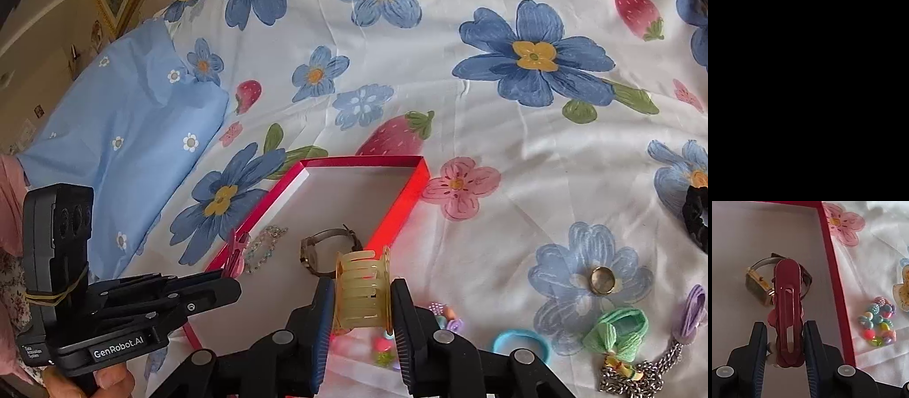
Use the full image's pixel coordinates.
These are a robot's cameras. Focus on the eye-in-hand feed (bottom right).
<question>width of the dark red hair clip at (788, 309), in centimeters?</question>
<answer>1.5</answer>
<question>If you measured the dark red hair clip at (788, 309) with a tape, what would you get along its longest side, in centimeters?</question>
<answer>5.9</answer>
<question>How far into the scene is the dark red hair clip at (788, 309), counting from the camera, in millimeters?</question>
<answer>123</answer>
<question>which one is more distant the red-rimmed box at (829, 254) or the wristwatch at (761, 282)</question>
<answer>red-rimmed box</answer>
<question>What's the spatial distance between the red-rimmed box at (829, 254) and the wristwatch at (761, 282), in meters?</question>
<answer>0.083</answer>
